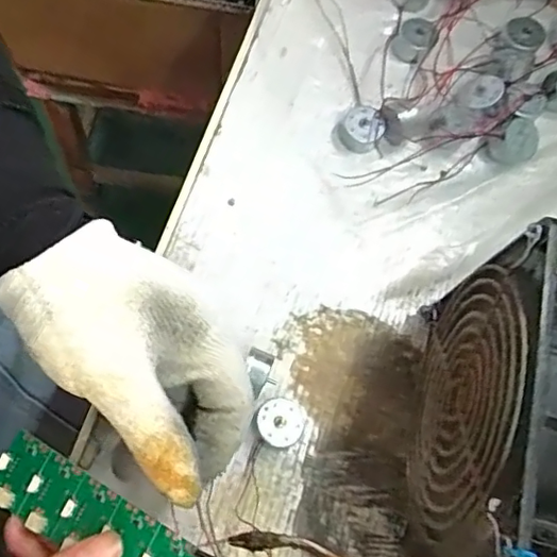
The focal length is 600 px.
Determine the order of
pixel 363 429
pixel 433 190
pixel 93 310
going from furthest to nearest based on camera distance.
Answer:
1. pixel 433 190
2. pixel 363 429
3. pixel 93 310

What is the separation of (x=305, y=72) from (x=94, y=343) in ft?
0.77

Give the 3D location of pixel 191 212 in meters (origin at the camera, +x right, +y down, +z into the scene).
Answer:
(-0.051, -0.038, 0.337)

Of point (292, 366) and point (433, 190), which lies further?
point (433, 190)

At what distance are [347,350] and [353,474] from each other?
62mm

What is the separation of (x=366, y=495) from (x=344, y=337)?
0.08 meters

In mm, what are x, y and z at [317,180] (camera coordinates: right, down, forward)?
(21, -57, 354)

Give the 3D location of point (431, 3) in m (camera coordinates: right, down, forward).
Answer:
(0.093, -0.173, 0.391)

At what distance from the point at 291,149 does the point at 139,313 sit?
171 millimetres

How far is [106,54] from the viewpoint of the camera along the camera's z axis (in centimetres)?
65.3

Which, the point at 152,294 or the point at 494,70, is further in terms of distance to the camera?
the point at 494,70

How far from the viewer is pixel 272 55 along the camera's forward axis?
1.229 ft

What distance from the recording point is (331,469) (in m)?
0.31

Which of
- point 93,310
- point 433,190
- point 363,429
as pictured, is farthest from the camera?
point 433,190

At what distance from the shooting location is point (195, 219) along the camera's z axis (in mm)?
336

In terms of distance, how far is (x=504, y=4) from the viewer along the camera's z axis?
0.40 metres

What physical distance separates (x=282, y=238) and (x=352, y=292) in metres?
0.05

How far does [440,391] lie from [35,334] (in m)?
0.18

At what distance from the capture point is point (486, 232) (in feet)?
1.16

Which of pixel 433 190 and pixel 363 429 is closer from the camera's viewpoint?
pixel 363 429

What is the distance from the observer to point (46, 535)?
0.24m

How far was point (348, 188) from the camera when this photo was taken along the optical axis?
354 mm

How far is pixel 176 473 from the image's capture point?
0.23m
